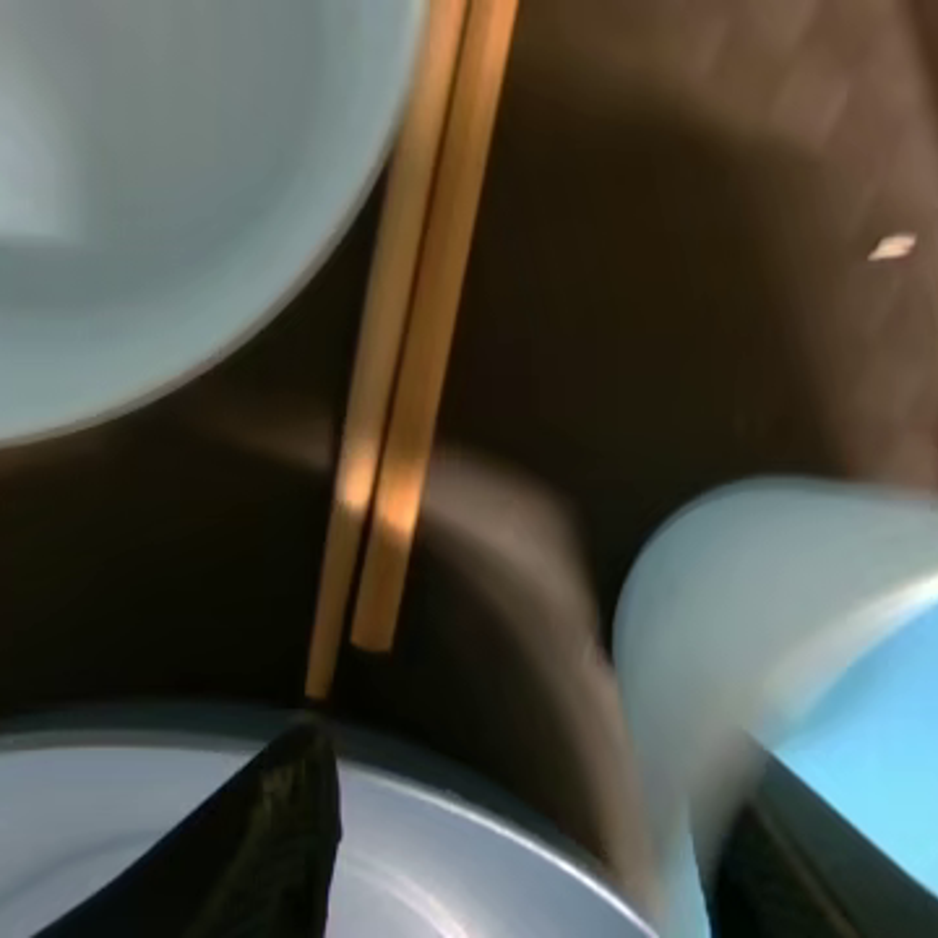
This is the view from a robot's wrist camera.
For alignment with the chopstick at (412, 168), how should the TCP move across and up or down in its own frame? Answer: 17 mm to the left, then 56 mm up
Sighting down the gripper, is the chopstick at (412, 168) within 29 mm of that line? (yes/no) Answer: no
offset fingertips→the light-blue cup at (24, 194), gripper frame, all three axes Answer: 77 mm to the left, then 53 mm up, then 66 mm forward
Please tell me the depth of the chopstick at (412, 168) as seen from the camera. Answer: approximately 138 mm
